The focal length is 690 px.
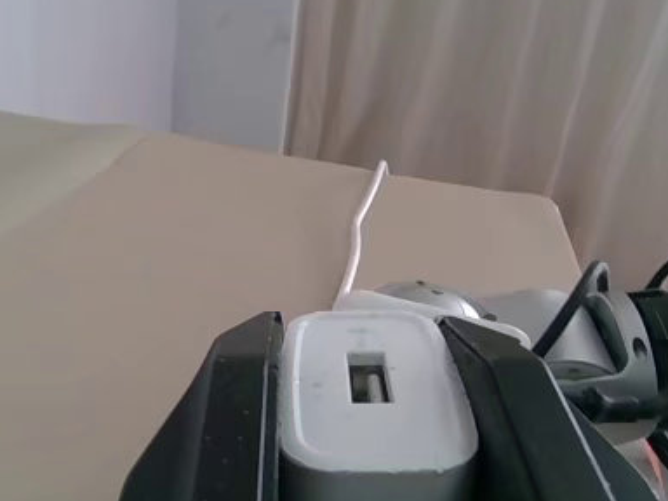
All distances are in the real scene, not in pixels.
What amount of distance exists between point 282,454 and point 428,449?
15 mm

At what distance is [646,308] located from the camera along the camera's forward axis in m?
0.27

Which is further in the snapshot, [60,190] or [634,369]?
[60,190]

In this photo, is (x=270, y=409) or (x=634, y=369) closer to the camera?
(x=270, y=409)

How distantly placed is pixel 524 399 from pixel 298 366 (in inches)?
1.02

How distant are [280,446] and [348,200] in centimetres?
53.9

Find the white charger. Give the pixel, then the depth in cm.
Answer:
(371, 442), 7.0 cm

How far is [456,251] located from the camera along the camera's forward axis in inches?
21.31

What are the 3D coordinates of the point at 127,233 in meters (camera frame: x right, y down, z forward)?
(-0.146, -0.012, 0.483)

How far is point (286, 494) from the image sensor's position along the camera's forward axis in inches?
2.76

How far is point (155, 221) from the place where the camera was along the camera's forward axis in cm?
50.9

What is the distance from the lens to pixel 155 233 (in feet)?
1.60

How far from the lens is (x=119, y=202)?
53.5 centimetres

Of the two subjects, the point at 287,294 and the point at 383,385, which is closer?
the point at 383,385

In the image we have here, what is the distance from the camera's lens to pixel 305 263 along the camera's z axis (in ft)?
1.58

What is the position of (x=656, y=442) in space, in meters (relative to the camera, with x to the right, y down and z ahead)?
(0.138, 0.083, 0.300)

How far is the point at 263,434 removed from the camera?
6.7 centimetres
